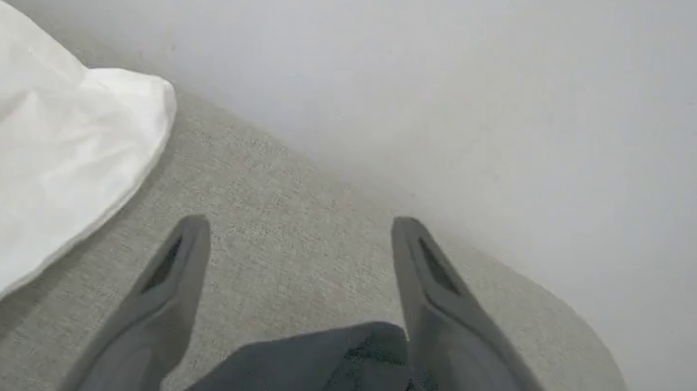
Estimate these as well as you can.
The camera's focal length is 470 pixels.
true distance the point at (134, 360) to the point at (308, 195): 24.0 cm
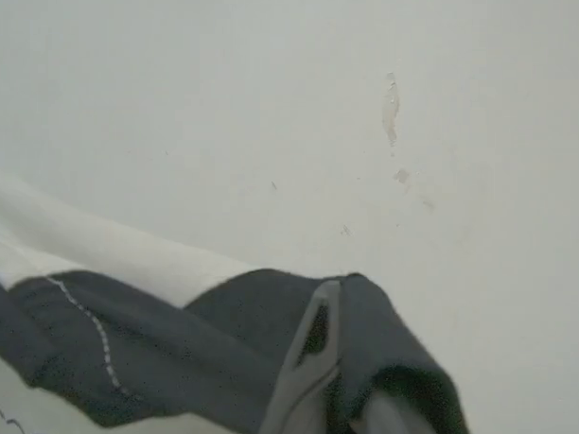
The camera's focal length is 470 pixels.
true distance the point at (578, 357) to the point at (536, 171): 20.4 cm
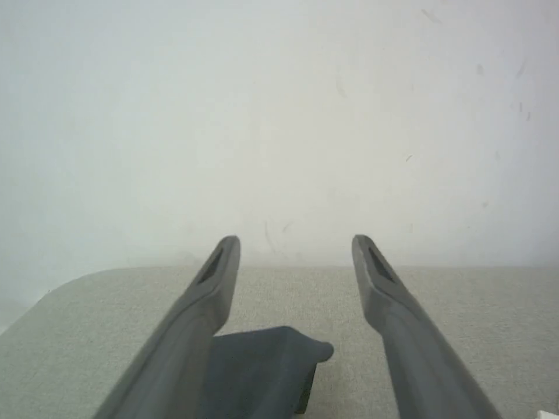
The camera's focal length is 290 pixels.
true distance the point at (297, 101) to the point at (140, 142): 25.5 cm
